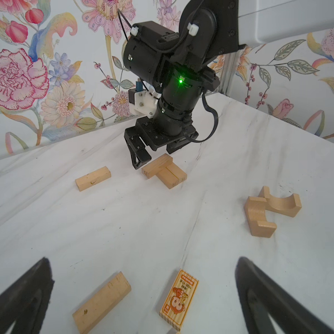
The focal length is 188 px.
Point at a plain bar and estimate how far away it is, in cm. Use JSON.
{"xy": [101, 302], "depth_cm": 24.5}
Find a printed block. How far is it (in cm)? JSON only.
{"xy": [179, 299], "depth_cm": 24.4}
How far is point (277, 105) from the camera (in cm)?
68.1
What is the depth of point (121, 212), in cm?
36.2
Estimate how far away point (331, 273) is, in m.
0.276
